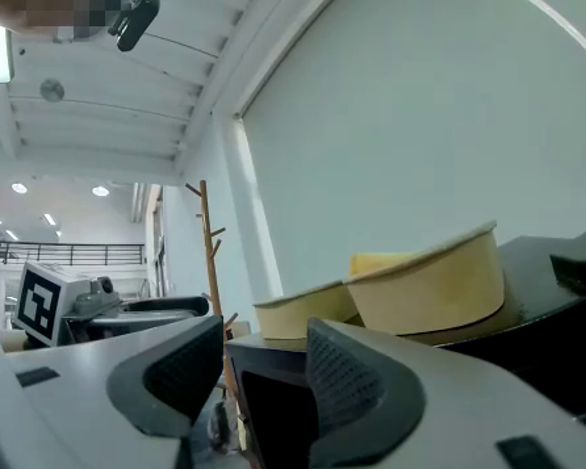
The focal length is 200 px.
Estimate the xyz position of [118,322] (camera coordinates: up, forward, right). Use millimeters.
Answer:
(-75, 119, -139)

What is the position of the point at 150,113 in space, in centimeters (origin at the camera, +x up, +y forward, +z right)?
(114.6, 139.1, -131.9)

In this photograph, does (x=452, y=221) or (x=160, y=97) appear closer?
(x=452, y=221)

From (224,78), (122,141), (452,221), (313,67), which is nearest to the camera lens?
(452,221)

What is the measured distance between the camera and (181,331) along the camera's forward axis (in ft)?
0.229

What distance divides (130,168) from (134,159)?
12.9 centimetres

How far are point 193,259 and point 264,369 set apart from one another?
180.0 cm

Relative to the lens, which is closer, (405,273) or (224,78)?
(405,273)

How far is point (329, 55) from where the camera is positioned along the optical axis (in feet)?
2.756

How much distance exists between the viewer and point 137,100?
47.46 inches

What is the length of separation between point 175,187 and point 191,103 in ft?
4.034

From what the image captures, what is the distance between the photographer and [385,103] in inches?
27.04

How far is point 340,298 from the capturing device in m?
0.201

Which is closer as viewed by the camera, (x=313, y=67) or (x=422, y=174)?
(x=422, y=174)

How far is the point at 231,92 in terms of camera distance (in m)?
1.312

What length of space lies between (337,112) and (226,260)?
1053mm

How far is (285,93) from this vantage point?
108.5 centimetres

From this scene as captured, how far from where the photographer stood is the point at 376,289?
123mm

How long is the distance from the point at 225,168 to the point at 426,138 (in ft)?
3.739

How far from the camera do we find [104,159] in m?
1.489

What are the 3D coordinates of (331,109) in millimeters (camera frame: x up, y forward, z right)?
(603, 867, 202)

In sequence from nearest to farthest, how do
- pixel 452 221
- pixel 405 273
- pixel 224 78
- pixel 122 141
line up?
pixel 405 273 < pixel 452 221 < pixel 224 78 < pixel 122 141

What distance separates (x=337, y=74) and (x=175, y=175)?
206.9cm
